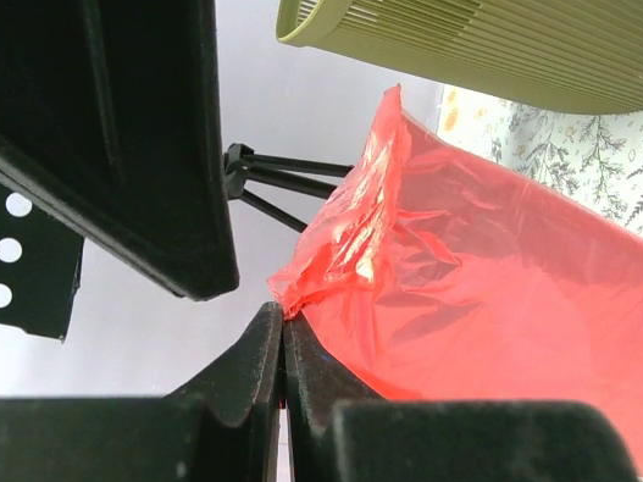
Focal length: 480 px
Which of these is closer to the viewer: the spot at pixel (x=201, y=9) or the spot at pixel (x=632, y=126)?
spot at pixel (x=201, y=9)

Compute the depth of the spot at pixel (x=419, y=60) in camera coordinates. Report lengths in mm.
392

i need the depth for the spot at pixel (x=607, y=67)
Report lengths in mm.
385

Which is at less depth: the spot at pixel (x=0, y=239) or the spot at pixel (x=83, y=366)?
spot at pixel (x=0, y=239)

